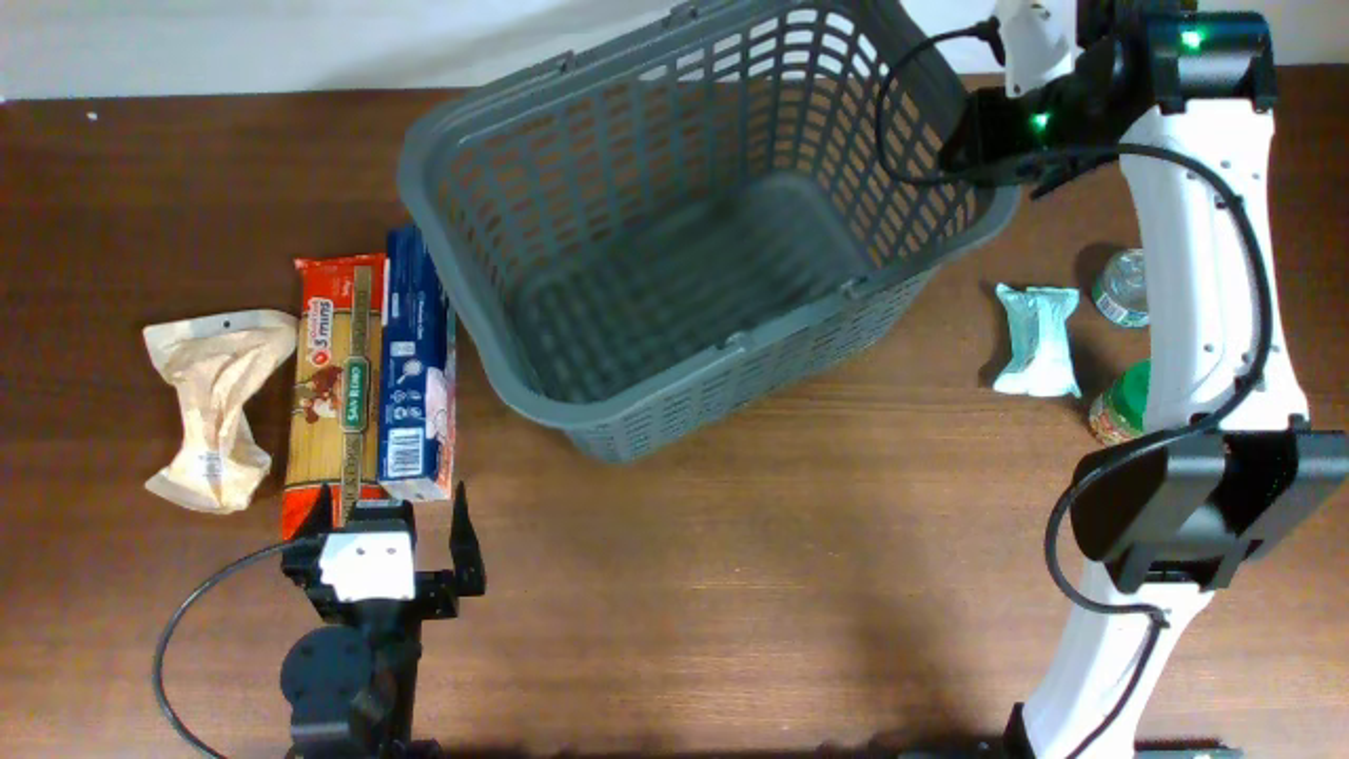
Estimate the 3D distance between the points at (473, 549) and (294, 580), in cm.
13.7
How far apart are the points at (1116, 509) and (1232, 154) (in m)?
0.198
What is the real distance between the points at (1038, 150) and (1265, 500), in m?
0.276
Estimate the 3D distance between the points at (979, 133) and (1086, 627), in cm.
34.4
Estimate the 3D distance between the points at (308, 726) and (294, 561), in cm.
16.0
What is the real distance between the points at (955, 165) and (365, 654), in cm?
56.7
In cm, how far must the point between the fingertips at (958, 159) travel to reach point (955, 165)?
2.8
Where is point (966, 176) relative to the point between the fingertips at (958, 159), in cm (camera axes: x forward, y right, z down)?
-4.6, -0.7, 2.4
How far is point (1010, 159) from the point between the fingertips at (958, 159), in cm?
10.3
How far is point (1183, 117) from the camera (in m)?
0.513
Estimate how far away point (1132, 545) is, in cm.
52.7
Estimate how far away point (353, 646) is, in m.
0.598
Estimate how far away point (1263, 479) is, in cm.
52.5
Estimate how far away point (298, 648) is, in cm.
59.8
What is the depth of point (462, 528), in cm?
72.8
